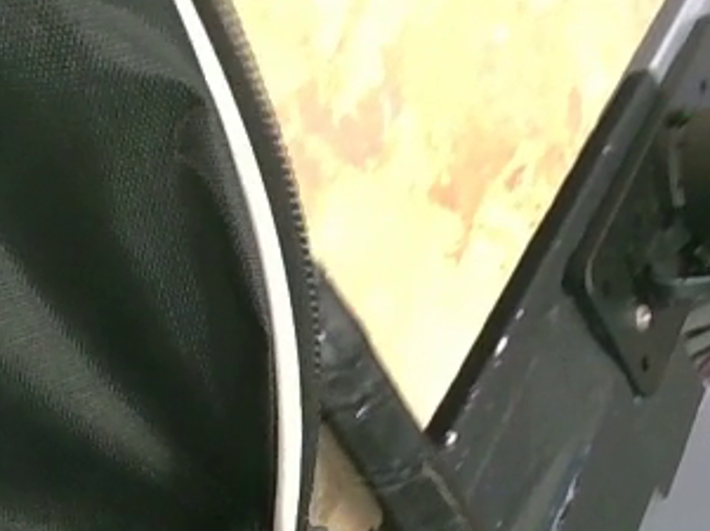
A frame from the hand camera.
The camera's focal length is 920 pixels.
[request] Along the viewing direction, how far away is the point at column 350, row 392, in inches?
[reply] 9.5
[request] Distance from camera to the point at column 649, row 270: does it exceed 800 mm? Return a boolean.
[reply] False
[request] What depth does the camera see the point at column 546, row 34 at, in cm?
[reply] 36.6
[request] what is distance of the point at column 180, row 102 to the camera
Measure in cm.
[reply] 12.5
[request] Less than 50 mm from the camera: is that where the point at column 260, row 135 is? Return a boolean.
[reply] False
